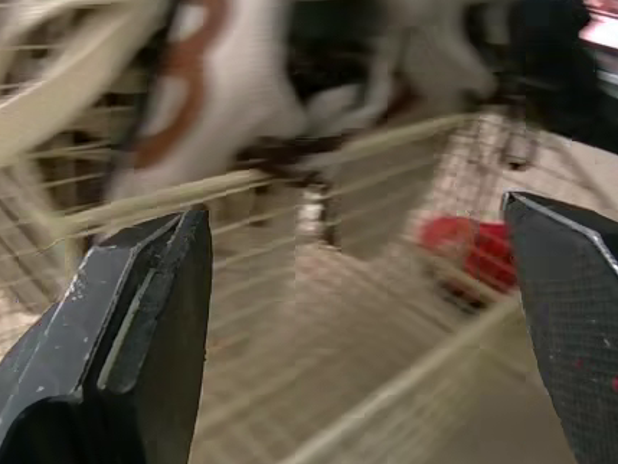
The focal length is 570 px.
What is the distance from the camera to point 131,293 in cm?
6.8

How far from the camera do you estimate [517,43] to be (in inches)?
10.01

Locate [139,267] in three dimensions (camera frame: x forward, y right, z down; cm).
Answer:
(7.2, -2.1, 0.4)

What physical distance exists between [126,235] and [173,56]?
4.07 inches

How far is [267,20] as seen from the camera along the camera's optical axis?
152 mm

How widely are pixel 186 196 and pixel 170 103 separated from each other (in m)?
0.029

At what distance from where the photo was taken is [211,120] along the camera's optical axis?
0.162 meters

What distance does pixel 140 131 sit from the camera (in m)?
0.173

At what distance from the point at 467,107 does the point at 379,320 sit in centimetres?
15.4

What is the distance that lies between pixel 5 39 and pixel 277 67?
8.3 cm

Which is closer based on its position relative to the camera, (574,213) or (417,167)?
(574,213)

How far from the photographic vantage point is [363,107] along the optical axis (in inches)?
6.96

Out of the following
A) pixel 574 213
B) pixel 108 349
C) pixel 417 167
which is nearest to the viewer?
pixel 108 349

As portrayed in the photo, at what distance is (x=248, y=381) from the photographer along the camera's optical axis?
0.288 m

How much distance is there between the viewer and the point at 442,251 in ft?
1.256

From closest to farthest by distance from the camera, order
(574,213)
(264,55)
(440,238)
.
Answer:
(574,213) → (264,55) → (440,238)

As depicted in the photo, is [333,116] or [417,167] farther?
[417,167]

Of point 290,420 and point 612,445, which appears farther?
point 290,420

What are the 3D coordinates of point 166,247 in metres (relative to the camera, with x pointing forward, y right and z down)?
(0.078, -0.020, 0.002)

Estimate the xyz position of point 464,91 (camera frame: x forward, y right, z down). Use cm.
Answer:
(24.1, 6.7, -6.0)

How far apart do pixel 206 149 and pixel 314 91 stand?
0.121 feet

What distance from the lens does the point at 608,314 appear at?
0.071 metres

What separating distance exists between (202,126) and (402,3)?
71 millimetres
